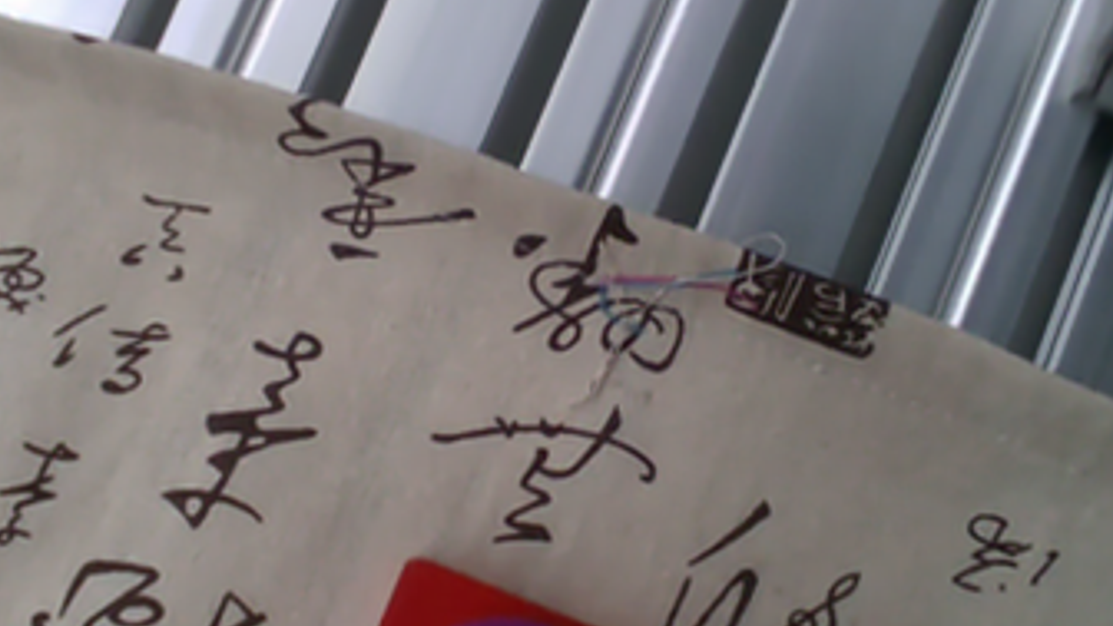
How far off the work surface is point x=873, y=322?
Approx. 0.7 in
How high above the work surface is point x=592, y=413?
Approx. 0.0 in
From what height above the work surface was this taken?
Approx. 12.1 in
